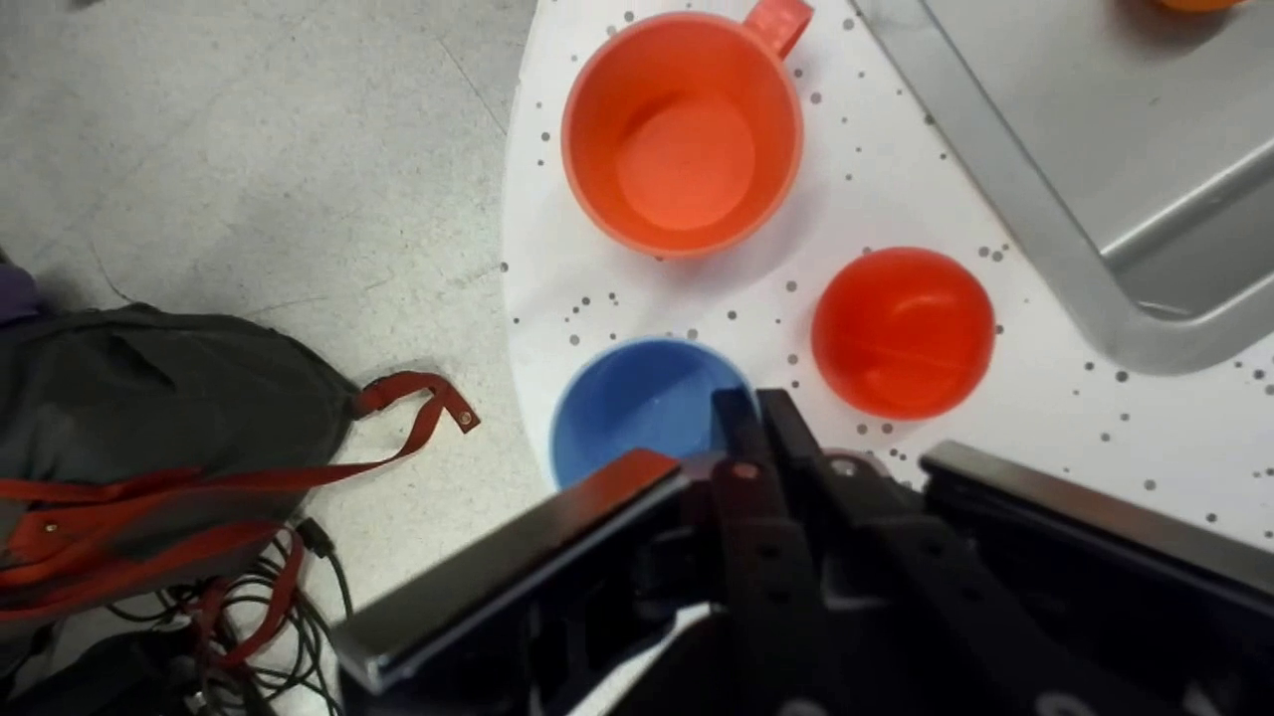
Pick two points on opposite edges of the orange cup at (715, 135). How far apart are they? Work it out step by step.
Real size ~ 5.9 cm
Endpoints: (561, 135), (802, 135)
Size in the image = 802 - 561 = 241 px
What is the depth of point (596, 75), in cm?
18.1
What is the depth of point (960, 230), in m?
0.202
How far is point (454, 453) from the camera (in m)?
0.828
